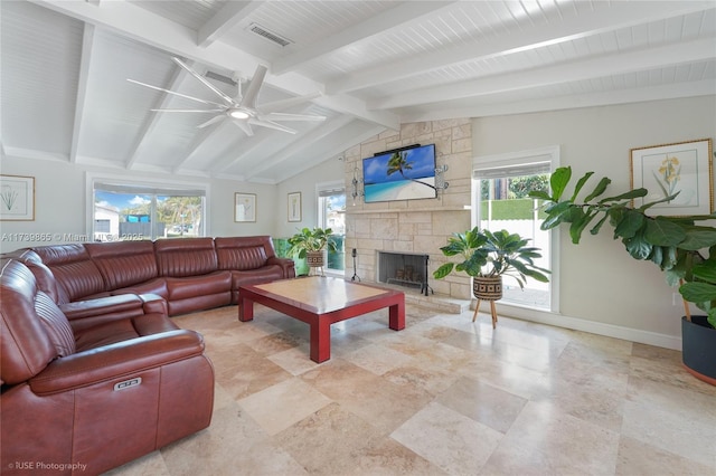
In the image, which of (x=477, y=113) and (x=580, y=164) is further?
(x=477, y=113)

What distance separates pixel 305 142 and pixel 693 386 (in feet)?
18.5

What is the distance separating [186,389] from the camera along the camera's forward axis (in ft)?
5.10

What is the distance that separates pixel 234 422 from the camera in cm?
179

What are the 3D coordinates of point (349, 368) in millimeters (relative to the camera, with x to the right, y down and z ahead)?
(-69, 1079, 2473)

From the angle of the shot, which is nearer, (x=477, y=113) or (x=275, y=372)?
(x=275, y=372)

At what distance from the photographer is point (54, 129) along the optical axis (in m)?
4.36

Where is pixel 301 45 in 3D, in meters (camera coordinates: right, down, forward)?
(-0.55, -1.89, 2.92)

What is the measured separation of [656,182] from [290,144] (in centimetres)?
535

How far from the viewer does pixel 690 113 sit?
2748mm

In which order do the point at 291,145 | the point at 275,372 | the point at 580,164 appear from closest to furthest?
1. the point at 275,372
2. the point at 580,164
3. the point at 291,145

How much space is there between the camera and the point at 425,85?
3541mm

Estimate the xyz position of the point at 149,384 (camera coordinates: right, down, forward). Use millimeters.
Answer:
(-1007, 710, 1441)

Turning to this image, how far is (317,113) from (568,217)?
12.3ft

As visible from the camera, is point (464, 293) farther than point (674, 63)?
Yes

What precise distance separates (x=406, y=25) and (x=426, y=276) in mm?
3248

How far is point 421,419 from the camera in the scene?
1.82 meters

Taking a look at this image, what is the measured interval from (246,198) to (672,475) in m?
7.68

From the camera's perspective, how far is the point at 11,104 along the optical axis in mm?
3732

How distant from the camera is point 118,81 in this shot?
138 inches

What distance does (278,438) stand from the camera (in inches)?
65.6

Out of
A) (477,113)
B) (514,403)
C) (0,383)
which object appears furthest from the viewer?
(477,113)

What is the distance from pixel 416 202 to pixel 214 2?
3399 mm
